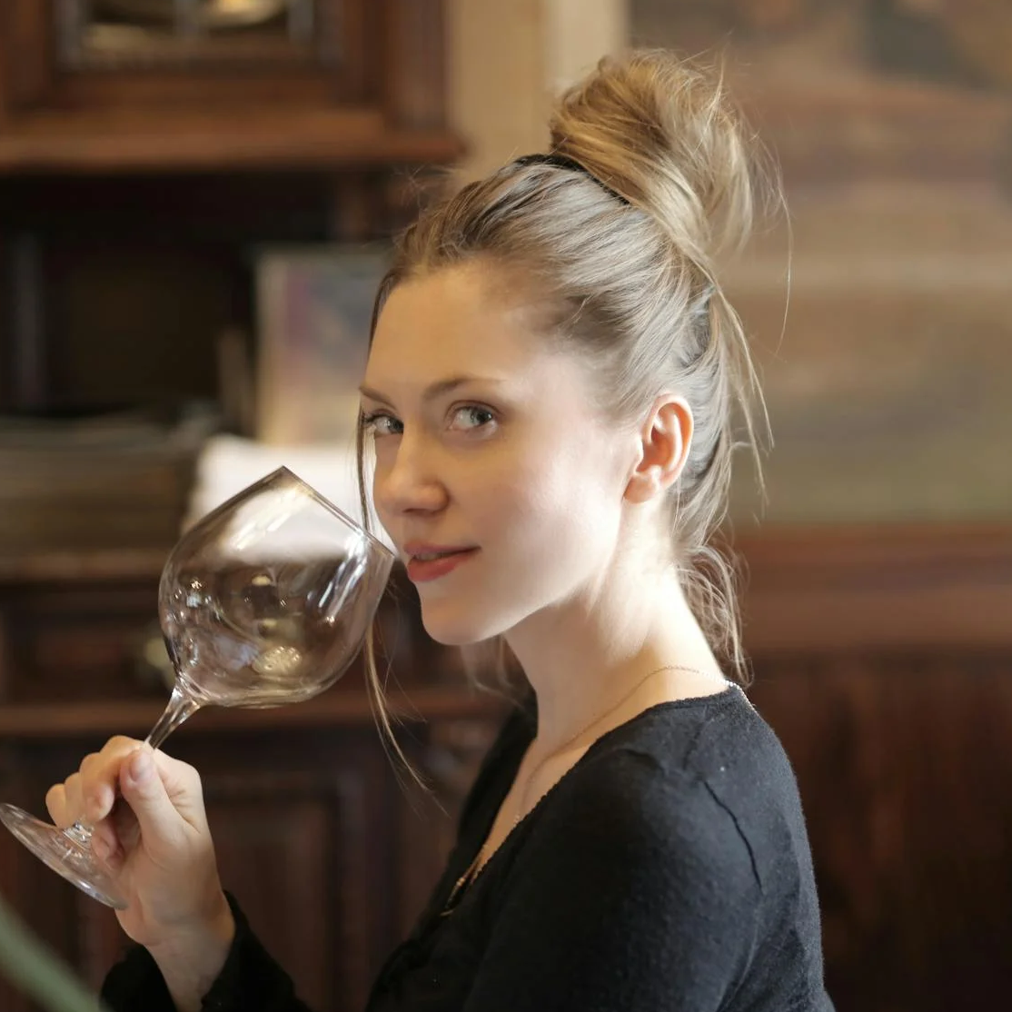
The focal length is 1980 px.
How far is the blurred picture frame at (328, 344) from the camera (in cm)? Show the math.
Endpoints: (320, 247), (320, 444)
Real span: about 23.5 cm
Span in the image = 444 - 247 = 197 px
Depth = focal length * real span / span in the image = 1980 * 23.5 / 197 = 236.2 cm
